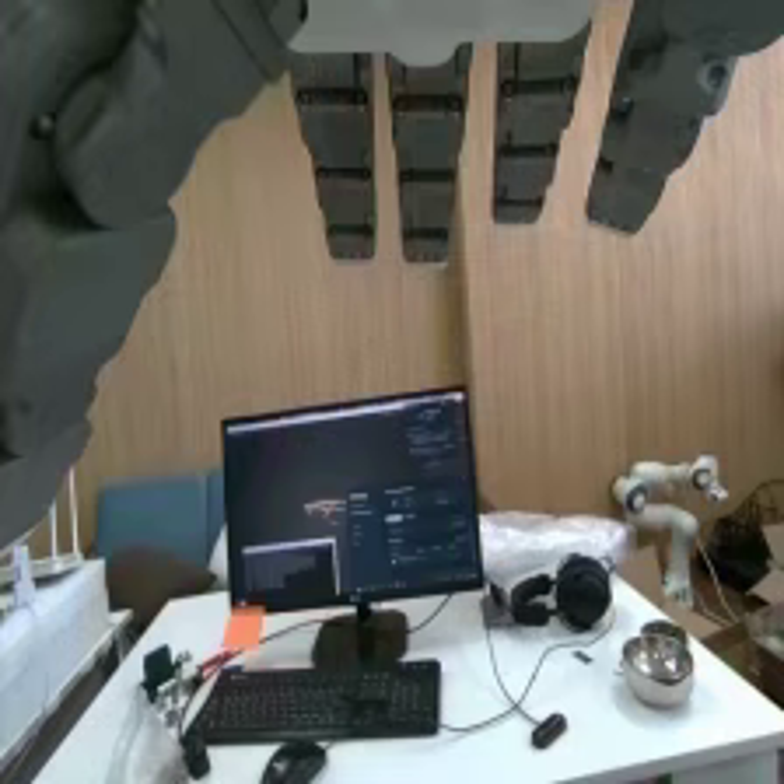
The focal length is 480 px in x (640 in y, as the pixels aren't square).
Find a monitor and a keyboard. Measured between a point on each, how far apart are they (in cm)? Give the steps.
Monitor: pixel (351, 509), depth ≈ 102.3 cm
Keyboard: pixel (316, 701), depth ≈ 85.6 cm
Difference across the image ≈ 23.5 cm
Depth difference = 102.3 − 85.6 = 16.7 cm
Total distance = √(difference across the image² + depth difference²) = √(23.5² + 16.7²) = 28.8 cm
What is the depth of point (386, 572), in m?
1.01
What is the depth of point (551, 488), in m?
2.73
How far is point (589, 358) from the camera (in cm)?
273.2
